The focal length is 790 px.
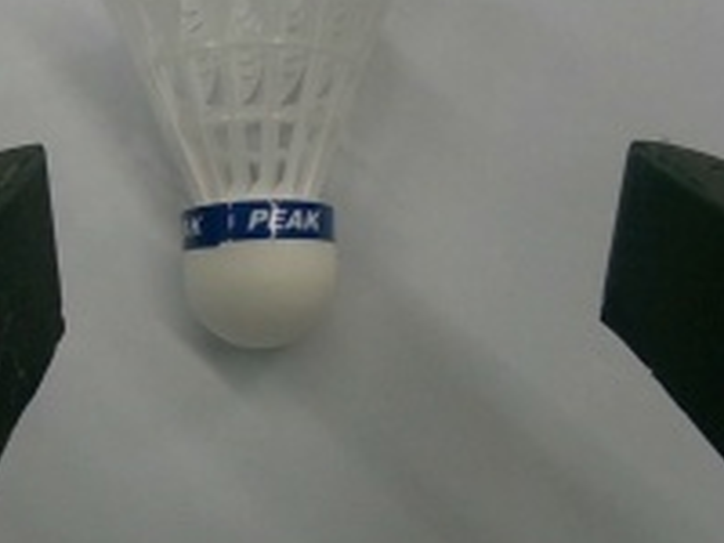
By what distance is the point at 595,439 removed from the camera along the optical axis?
14.1 cm

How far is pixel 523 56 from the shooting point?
0.17m

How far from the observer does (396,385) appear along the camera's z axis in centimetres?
14.2

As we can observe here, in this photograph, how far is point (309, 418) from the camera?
0.14m

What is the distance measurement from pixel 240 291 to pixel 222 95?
0.106ft

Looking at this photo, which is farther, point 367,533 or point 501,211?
point 501,211

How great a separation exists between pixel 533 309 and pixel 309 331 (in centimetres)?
4.1

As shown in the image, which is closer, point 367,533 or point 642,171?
point 642,171

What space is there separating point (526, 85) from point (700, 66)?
37 mm

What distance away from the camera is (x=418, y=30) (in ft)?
0.56

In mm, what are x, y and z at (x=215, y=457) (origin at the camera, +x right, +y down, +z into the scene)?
(-25, 32, 136)

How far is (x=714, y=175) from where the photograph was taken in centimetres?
9.3

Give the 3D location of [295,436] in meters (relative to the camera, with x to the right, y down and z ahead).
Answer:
(-0.012, 0.028, 0.138)

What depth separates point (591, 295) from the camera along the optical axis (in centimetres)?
15.1

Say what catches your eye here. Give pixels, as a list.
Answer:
- shuttlecock (258, 117)

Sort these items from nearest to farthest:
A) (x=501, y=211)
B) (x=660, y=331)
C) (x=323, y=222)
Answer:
(x=660, y=331) < (x=323, y=222) < (x=501, y=211)

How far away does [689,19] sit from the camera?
175mm
